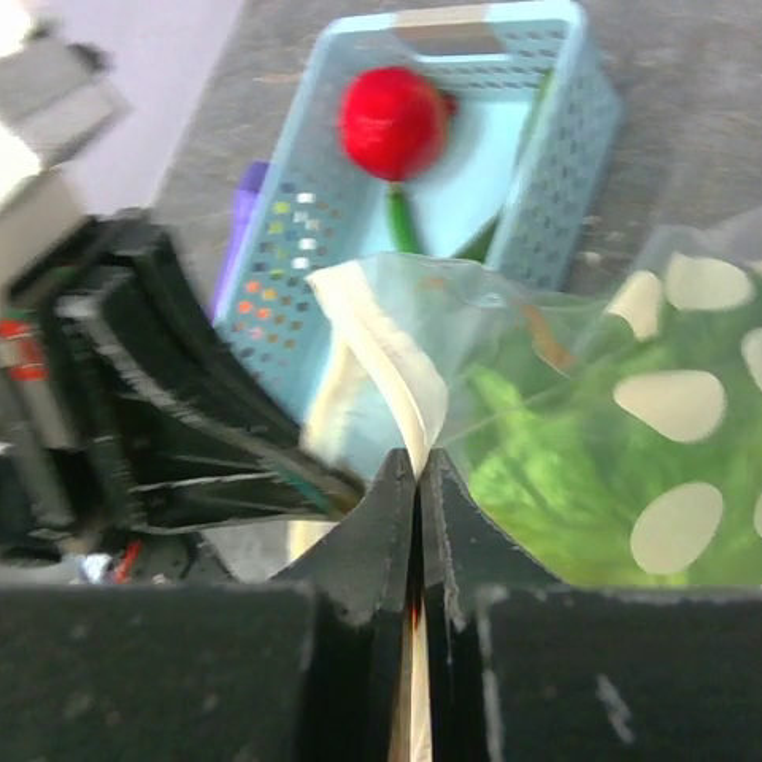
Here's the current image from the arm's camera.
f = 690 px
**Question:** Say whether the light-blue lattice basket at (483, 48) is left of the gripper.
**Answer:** No.

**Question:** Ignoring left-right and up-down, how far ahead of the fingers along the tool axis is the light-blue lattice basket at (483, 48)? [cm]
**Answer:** Approx. 33.3 cm.

